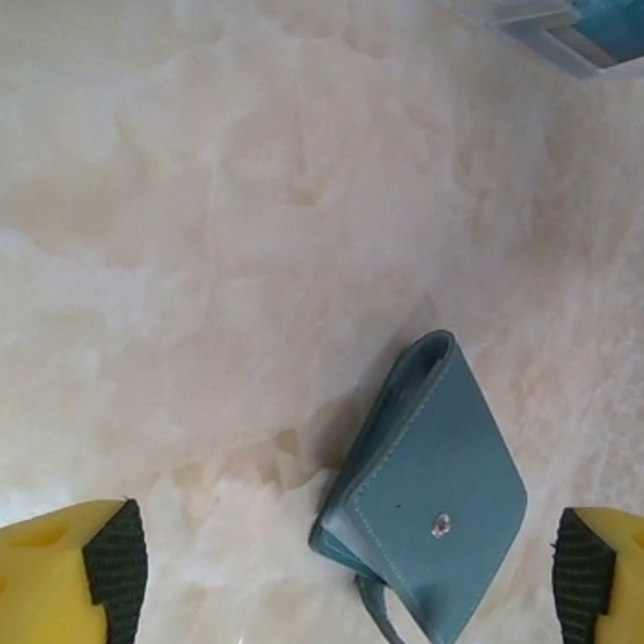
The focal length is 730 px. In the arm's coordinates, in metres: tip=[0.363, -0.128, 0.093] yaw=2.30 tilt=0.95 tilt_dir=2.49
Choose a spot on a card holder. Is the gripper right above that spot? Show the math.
Card holder: at (430, 500)
Going straight down, the gripper lands at: (16, 381)
Gap right in the image ≈ 0.123 m
Gap up in the image ≈ -0.083 m
Image right, in the arm's axes = (cos(yaw), sin(yaw)) = (cos(2.30), sin(2.30)) = (-0.666, 0.746)
Image up, in the arm's axes = (-sin(yaw), cos(yaw)) = (-0.746, -0.666)
Move = gap right × image right + gap up × image up = 0.123 × (-0.666, 0.746) + (-0.083) × (-0.746, -0.666) = (-0.020, 0.147) m
New position = tip + move = (0.363, -0.128) + (-0.020, 0.147) = (0.343, 0.019) m
Length of the move = √((-0.020)² + 0.147²) = 0.148 m
Lined up (within 0.02 m)? 0.148 ≥ 0.02, so no
